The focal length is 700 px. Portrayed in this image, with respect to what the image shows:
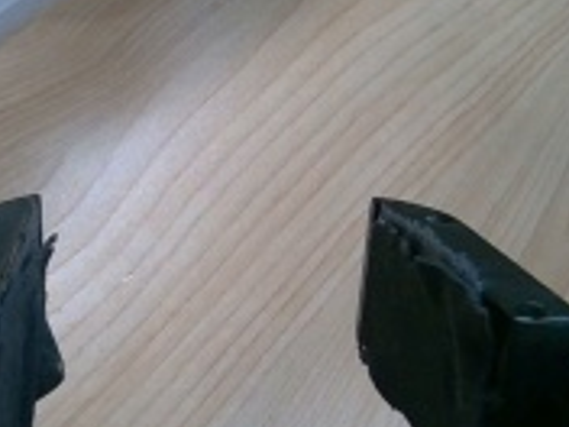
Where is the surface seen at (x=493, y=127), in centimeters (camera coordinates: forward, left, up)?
(27.7, -7.3, 3.1)

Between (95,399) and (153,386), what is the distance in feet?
0.05

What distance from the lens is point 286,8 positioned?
0.24 meters

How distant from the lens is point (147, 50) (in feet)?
0.68

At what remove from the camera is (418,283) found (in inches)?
3.64

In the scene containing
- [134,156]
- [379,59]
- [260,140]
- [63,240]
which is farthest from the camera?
[379,59]

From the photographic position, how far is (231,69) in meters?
0.22

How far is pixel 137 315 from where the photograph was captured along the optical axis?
175 mm

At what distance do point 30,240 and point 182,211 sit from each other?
10.2 cm

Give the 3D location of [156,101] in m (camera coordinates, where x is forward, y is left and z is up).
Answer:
(0.203, 0.037, 0.033)

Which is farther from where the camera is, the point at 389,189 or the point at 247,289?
the point at 389,189

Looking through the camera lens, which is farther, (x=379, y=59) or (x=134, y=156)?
(x=379, y=59)

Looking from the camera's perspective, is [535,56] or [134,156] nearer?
[134,156]

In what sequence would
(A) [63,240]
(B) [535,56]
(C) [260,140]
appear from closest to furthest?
1. (A) [63,240]
2. (C) [260,140]
3. (B) [535,56]

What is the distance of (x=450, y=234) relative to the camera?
0.10 meters

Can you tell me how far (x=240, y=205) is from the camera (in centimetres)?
20.5

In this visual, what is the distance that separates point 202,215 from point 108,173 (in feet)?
0.10

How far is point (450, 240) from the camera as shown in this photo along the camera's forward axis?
94mm

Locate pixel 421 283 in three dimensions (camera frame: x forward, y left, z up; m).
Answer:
(0.092, -0.016, -0.009)

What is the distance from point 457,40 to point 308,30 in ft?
0.22

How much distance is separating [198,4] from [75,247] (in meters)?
0.10

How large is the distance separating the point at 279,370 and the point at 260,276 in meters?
0.03

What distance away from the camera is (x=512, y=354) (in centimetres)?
7.8
